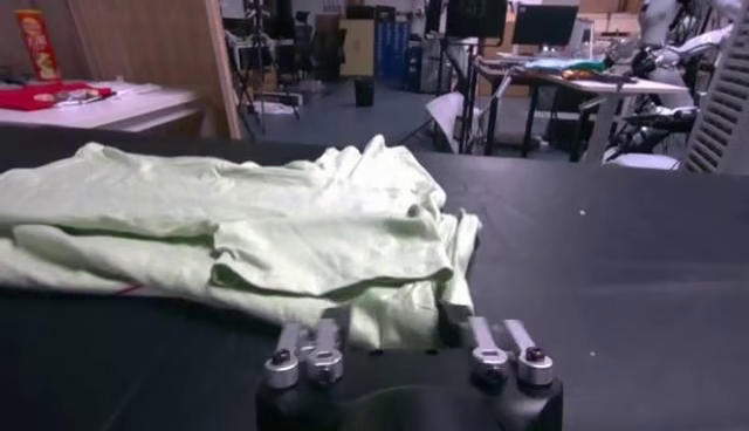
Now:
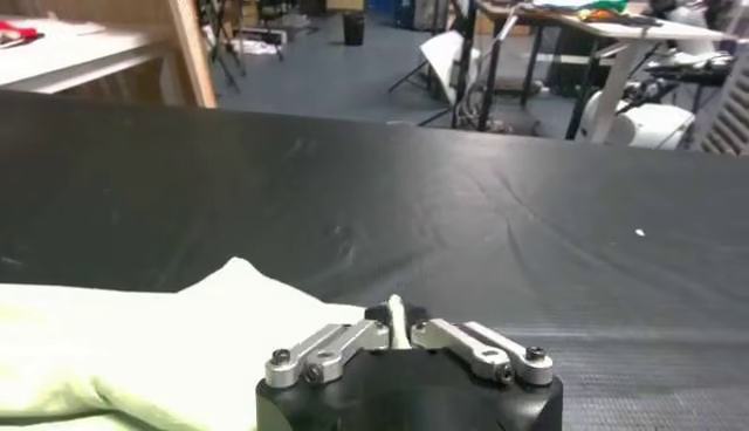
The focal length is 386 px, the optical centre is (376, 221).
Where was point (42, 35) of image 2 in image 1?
[115, 93]
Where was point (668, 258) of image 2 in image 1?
[599, 226]
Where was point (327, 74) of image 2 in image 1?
[339, 131]
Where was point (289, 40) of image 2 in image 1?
[305, 102]
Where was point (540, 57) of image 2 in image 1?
[537, 115]
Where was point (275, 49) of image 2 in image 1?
[292, 110]
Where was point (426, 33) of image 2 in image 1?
[431, 95]
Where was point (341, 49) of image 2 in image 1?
[352, 110]
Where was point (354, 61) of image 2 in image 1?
[364, 120]
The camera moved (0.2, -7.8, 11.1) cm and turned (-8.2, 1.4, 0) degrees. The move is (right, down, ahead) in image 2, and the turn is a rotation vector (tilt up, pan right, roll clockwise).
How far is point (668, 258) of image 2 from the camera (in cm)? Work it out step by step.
In image 1: (599, 226)
Lens distortion: small
Without the rotation = (599, 226) rotated by (8.2, -1.4, 0) degrees = (588, 171)
Shift in y = 171 - 258 = -87 px
Pixels from centre = 171 - 221 = -50 px
Depth = (focal length * move down - pixels from centre * move ahead) / shift = (386 * (-7.8) - (-50) * 11.1) / (-87) = (-3010.8 - (-555)) / (-87) = -2455.8 / (-87) = 28.2 cm
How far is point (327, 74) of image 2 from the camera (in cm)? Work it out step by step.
In image 1: (339, 131)
Lens distortion: small
Without the rotation = (339, 131) rotated by (8.2, -1.4, 0) degrees = (328, 70)
Shift in y = 70 - 74 = -4 px, too small to triangulate
Depth ≈ 362.7 cm
